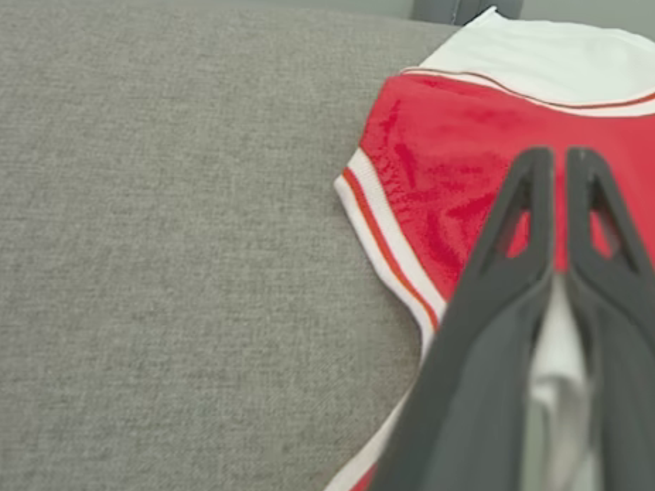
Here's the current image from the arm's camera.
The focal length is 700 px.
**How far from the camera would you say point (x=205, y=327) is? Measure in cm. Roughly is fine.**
22 cm

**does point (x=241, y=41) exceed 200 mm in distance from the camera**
yep

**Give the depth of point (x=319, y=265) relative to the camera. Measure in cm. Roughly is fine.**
24 cm

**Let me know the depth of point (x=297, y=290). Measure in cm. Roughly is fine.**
23 cm

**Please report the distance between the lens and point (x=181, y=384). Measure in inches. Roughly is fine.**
8 in

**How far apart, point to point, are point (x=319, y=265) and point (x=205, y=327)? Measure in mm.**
38 mm

